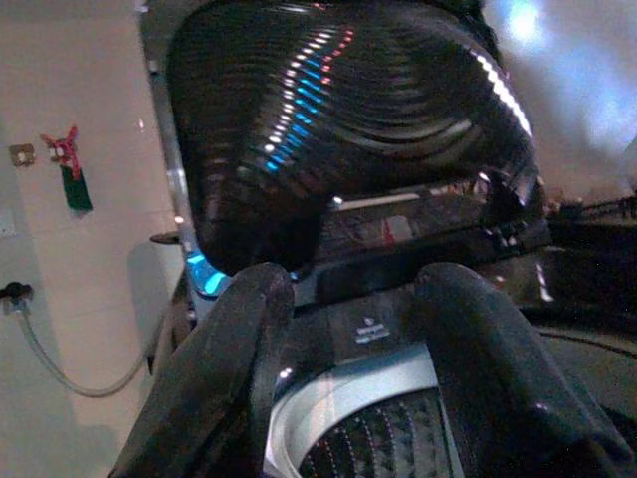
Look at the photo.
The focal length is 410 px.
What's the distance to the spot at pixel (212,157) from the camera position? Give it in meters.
around 0.411 m

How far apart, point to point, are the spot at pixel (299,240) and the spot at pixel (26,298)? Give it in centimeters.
around 97.5 cm

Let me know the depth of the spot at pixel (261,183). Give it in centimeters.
around 40.9 cm

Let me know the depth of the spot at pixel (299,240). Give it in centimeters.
around 42.7 cm

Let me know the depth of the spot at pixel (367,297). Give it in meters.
around 0.489 m

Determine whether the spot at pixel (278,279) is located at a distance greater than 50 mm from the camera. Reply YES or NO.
YES

